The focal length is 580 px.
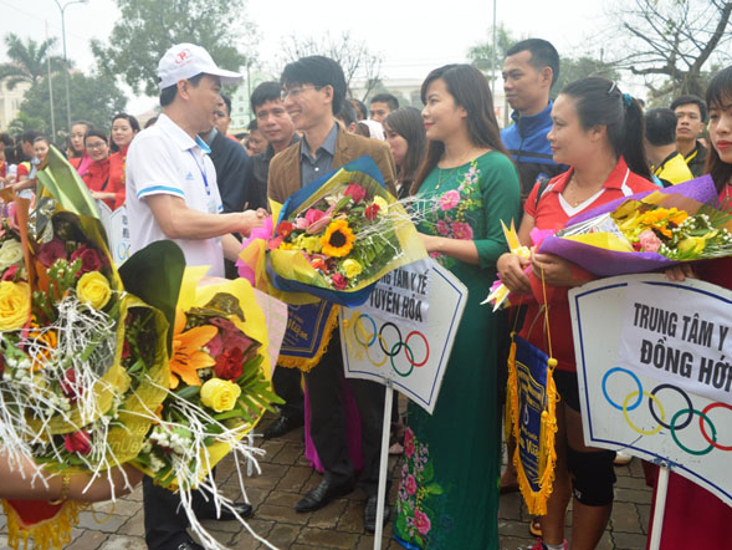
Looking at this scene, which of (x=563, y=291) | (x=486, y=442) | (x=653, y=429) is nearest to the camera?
(x=653, y=429)

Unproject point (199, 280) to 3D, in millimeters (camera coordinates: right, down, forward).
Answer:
(-455, 15, 1595)

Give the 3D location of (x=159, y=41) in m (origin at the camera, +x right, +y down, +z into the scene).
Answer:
(-14.16, -16.00, 40.06)

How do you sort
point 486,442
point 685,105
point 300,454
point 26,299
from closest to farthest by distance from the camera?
1. point 26,299
2. point 486,442
3. point 300,454
4. point 685,105

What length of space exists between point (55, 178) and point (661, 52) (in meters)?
16.8

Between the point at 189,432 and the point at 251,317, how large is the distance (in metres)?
0.37

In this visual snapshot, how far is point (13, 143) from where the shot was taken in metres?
13.3

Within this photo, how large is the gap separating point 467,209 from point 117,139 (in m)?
5.81

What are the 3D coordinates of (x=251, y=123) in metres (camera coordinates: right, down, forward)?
(-1.16, -1.54, 5.93)

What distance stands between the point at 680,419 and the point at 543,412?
1.43 feet

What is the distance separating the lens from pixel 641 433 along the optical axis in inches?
79.4

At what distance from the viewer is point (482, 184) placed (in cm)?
264

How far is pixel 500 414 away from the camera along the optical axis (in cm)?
294

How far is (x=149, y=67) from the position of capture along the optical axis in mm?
39375

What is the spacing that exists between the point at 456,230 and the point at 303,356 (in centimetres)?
107

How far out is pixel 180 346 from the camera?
1.45 meters

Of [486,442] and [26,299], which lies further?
[486,442]

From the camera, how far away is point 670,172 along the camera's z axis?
352cm

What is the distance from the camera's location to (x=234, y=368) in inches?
59.1

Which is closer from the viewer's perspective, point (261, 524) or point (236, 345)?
point (236, 345)

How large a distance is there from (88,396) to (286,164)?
2456 mm

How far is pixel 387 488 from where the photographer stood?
3555 mm

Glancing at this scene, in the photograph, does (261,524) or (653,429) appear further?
(261,524)
